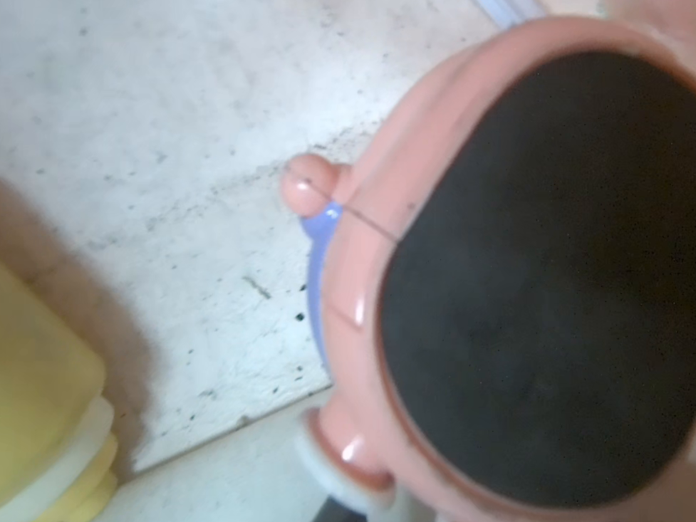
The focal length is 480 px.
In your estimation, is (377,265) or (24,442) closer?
(377,265)

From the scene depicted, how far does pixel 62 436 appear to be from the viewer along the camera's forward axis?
0.429 ft

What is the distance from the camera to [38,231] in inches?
5.24

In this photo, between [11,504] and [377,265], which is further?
[11,504]

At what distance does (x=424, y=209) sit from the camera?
6.0 centimetres

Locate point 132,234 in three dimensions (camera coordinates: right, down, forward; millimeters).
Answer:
(-50, -7, 133)

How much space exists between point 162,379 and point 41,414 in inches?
1.05

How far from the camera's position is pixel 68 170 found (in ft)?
0.419

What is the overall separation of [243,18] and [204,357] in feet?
0.272

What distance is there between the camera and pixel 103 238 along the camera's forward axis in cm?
13.3

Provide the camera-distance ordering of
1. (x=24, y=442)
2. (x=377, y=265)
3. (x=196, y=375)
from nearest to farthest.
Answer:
(x=377, y=265) → (x=24, y=442) → (x=196, y=375)

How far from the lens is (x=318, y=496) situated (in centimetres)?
13.3

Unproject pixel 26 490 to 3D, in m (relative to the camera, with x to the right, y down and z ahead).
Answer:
(-0.069, 0.048, 0.130)

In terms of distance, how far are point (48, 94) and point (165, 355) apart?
6.5 cm

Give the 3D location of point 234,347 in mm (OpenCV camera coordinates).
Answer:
(-29, 22, 144)

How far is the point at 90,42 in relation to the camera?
0.117 meters

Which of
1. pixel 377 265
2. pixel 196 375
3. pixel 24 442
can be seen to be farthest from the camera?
pixel 196 375

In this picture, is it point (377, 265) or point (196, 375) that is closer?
point (377, 265)

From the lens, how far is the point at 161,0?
0.112m

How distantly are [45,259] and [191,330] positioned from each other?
3.6 centimetres

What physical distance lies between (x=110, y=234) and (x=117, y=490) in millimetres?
68

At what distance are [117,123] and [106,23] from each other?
20mm

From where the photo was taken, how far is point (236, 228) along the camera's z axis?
0.432 feet
